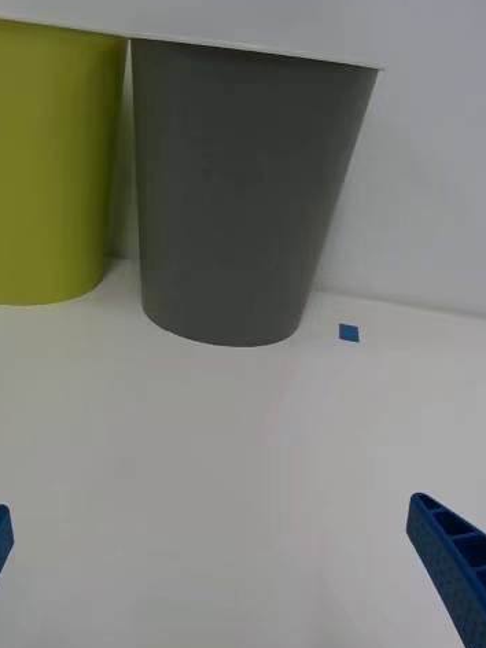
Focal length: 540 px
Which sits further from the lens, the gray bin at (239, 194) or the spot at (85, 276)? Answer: spot at (85, 276)
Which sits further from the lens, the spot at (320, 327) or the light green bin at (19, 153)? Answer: spot at (320, 327)
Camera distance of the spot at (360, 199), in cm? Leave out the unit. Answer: 57.3
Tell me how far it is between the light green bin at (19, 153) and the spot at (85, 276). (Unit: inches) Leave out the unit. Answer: 5.4
